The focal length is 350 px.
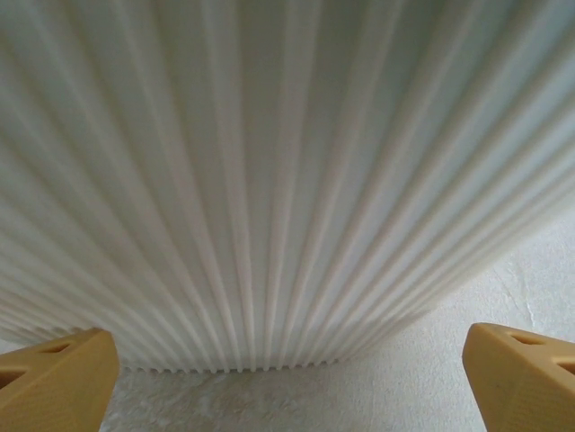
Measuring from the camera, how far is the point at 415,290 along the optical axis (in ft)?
0.303

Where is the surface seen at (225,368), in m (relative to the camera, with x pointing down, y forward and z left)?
(0.061, 0.137, 0.023)

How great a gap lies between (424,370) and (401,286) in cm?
7.9

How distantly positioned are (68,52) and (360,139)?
3.9 cm

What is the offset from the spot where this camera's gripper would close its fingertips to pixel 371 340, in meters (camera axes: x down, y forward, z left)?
(0.013, 0.036, -0.032)

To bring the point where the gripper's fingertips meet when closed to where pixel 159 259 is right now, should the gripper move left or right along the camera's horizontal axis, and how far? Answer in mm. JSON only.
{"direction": "left", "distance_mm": 26}

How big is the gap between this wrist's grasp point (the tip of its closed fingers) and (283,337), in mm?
21

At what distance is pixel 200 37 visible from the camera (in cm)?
4.1

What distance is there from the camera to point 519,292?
170 mm

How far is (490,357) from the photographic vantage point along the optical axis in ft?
0.268

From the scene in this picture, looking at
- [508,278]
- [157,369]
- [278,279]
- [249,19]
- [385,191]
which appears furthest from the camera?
[508,278]

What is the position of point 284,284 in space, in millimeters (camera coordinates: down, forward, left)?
(17, 84, 0)

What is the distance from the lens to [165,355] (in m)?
0.123

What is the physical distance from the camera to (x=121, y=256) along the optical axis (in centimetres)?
7.0

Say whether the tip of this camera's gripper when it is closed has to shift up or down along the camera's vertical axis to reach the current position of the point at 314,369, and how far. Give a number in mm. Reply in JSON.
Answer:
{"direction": "down", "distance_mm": 30}

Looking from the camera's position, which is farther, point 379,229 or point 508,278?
point 508,278

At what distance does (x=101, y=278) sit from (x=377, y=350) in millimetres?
118

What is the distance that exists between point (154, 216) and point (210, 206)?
1.0 cm

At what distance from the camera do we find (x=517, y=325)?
160 mm

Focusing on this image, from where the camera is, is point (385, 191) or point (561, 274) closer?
point (385, 191)

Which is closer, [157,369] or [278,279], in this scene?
[278,279]

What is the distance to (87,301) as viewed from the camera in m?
0.085

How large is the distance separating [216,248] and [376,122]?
39 mm

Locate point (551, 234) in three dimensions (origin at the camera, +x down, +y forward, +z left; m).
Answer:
(0.012, 0.193, -0.149)

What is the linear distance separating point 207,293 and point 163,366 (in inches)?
2.74

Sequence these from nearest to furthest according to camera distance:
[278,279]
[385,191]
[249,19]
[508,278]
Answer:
[249,19]
[385,191]
[278,279]
[508,278]

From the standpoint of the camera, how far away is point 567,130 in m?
0.051
